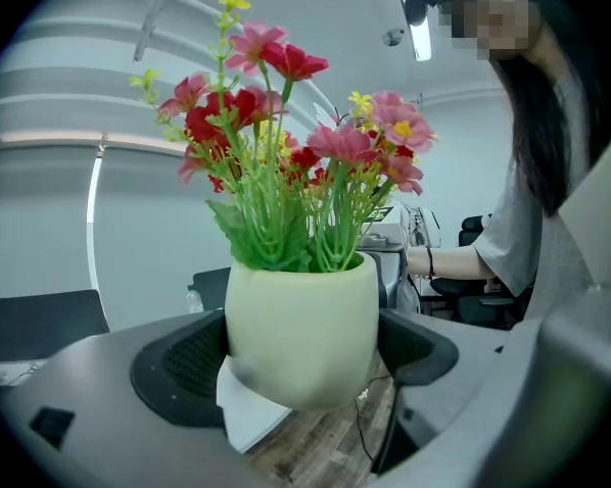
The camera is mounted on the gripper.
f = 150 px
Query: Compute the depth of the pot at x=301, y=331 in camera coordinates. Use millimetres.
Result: Somewhere near 62 mm.
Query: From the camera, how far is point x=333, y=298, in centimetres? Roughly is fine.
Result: 6 cm, roughly.
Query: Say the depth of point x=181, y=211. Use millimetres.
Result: About 767 mm from the camera.
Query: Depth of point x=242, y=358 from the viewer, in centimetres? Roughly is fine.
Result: 7 cm from the camera.
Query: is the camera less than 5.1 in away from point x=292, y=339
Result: yes
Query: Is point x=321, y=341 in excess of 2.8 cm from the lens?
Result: yes
